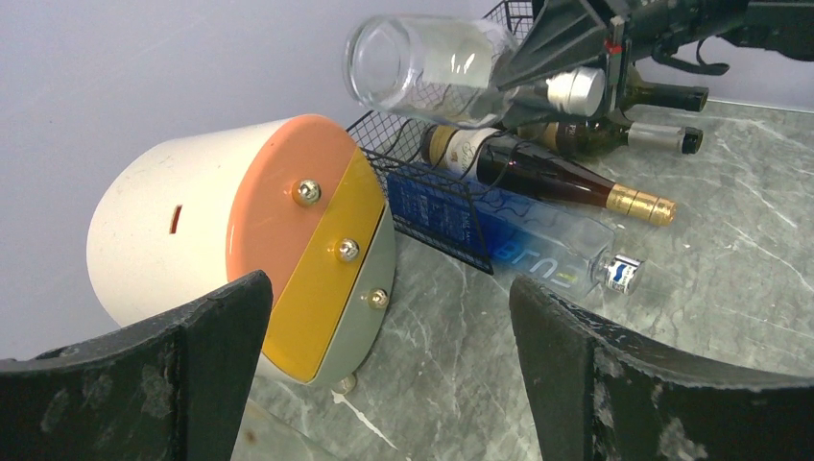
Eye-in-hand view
Question: In standard pixel coordinates, does the wine bottle at (487, 156) have a smaller x-coordinate than the gold cap at (629, 201)?
Answer: Yes

Question: Where should a robot be, left or right of the small silver cap at (623, 269), to push it away from the side edge of the picture it's nearest?
Answer: Right

Question: Suppose I rotate this shot 90° clockwise to make it portrait. Will the wine bottle at (487, 156) sit higher or lower in the frame than the gold cap at (629, 201)?
Answer: Higher

